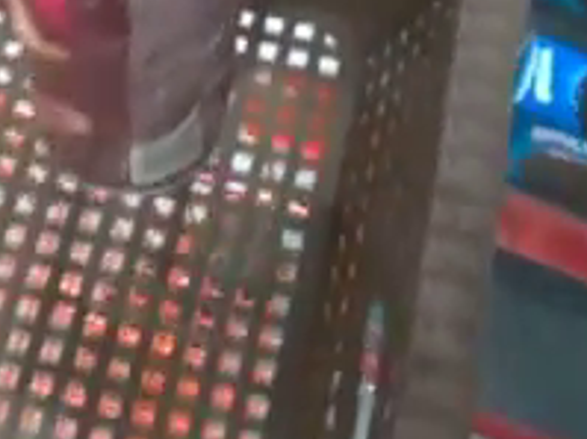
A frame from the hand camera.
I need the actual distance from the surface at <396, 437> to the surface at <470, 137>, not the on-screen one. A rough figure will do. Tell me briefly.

Estimated: 8 cm.

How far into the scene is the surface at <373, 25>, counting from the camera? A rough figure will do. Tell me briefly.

It's about 34 cm away.

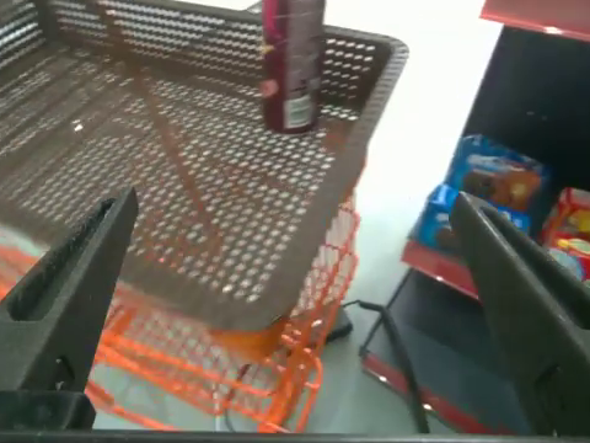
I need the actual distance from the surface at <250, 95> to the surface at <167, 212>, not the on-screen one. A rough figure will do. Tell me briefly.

Estimated: 20 cm.

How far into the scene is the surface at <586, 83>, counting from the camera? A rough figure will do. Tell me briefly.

It's about 65 cm away.

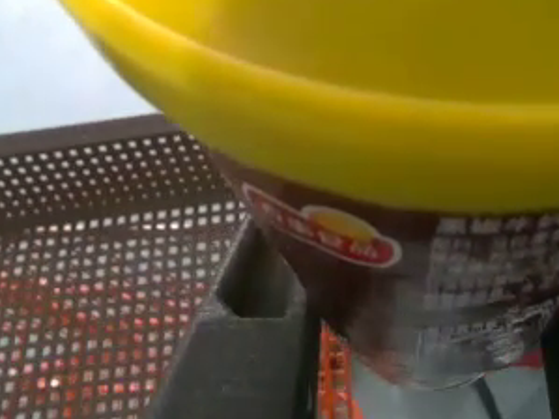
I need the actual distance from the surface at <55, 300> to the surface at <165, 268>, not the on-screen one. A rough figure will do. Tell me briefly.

Estimated: 8 cm.

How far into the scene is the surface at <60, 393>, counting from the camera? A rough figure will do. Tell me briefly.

It's about 46 cm away.

